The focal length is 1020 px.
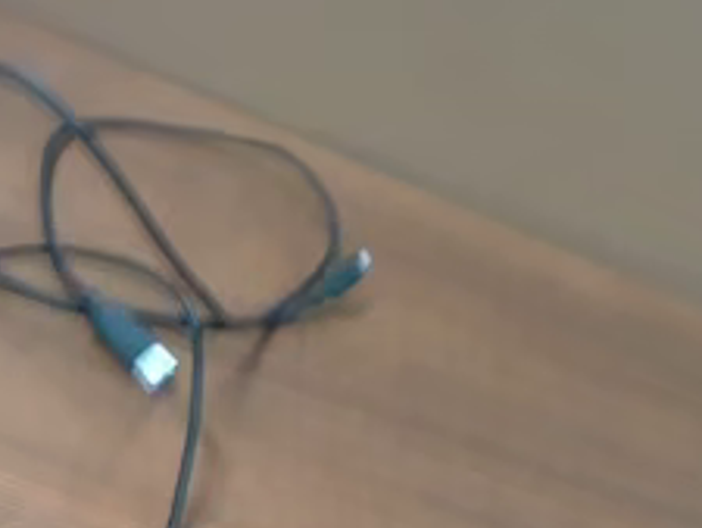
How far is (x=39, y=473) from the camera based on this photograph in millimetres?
334

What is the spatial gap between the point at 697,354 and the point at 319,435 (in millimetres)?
281

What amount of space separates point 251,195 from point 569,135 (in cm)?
19.9

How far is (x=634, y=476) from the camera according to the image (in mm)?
451

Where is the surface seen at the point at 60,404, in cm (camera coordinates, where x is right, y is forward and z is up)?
(-10.2, 36.4, -5.0)

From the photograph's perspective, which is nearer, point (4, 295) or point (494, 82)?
point (4, 295)

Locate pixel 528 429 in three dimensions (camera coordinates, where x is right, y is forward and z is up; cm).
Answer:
(8.1, 45.3, -7.6)

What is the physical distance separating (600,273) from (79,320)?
341 millimetres

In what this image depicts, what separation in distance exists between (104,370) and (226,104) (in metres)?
0.282

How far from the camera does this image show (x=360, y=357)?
45.5 cm

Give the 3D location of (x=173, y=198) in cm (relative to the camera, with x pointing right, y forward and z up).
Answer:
(-8.7, 51.5, 3.2)

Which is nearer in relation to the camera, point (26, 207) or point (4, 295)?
point (4, 295)

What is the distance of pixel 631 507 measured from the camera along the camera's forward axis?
0.431 meters

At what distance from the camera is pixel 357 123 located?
0.631m

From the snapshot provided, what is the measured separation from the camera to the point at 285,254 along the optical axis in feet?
1.666

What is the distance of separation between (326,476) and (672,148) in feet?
1.104

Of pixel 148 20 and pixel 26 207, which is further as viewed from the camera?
pixel 148 20

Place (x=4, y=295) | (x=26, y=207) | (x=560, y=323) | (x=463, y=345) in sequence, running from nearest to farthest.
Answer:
(x=4, y=295) → (x=26, y=207) → (x=463, y=345) → (x=560, y=323)

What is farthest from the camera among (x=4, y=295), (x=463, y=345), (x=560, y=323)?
(x=560, y=323)

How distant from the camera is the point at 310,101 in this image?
24.78 inches

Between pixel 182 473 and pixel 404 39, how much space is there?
34.2cm

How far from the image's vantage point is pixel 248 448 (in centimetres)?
37.8

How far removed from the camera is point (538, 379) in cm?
49.3
